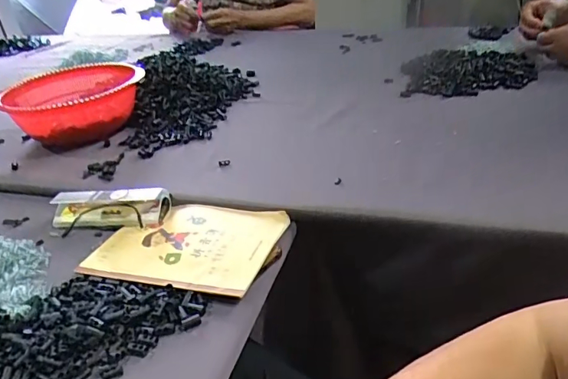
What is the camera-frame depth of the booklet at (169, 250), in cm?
55.2
